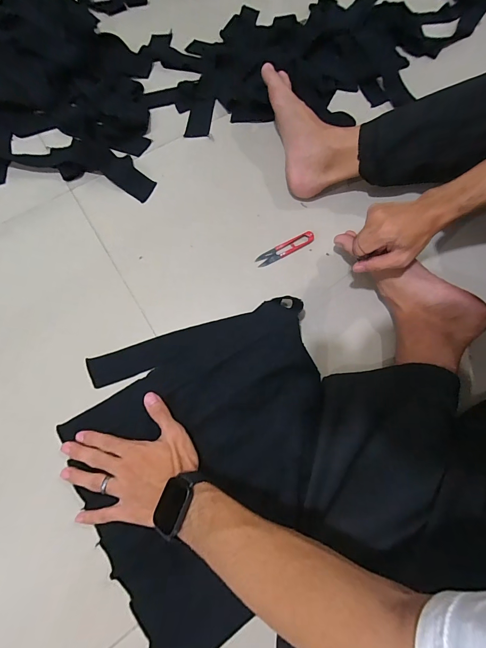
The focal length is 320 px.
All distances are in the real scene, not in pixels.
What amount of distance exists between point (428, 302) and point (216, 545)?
37.9cm

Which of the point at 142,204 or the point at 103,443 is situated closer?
the point at 103,443

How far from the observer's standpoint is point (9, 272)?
1.936 ft

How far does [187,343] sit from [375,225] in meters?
0.316

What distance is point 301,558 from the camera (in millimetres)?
292

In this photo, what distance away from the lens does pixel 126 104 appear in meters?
0.610

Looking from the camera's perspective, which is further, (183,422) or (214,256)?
(214,256)

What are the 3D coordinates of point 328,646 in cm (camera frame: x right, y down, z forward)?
(6.1, 21.3, 25.2)

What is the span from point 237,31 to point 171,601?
3.156ft

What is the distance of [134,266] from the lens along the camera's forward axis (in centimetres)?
54.4

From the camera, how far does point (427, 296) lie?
0.433 metres

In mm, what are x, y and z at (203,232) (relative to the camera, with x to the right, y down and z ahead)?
(-67, -166, 557)

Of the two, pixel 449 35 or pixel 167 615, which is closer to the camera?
pixel 167 615

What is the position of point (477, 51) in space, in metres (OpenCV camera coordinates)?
(0.591, -0.686, 0.662)

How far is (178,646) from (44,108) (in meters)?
0.848

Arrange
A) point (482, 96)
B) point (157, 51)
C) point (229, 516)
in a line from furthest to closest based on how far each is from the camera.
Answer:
point (157, 51) > point (482, 96) > point (229, 516)

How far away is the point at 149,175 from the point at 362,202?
0.389 m

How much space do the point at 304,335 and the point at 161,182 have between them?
377 mm

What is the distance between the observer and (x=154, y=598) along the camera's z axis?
450mm

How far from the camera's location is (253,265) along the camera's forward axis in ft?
1.734

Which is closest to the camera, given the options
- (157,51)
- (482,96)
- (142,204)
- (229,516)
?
(229,516)

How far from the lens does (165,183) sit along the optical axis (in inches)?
22.73

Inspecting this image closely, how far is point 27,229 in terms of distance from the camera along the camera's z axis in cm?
59.6
